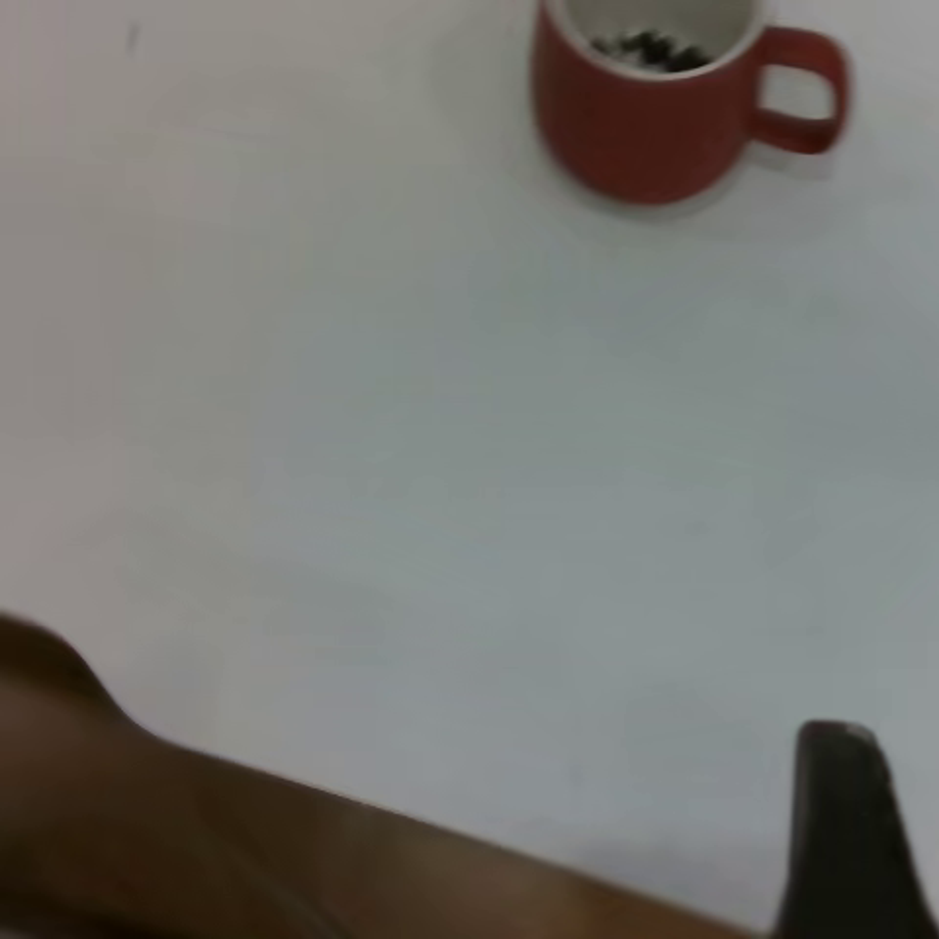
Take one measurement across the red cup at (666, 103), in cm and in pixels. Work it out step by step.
Physical size ≈ 12.8 cm
Edges: (533, 103), (849, 103)
Size in the image = 849 - 533 = 316 px
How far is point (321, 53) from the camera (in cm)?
51.0
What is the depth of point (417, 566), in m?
0.452
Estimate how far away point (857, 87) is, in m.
0.521
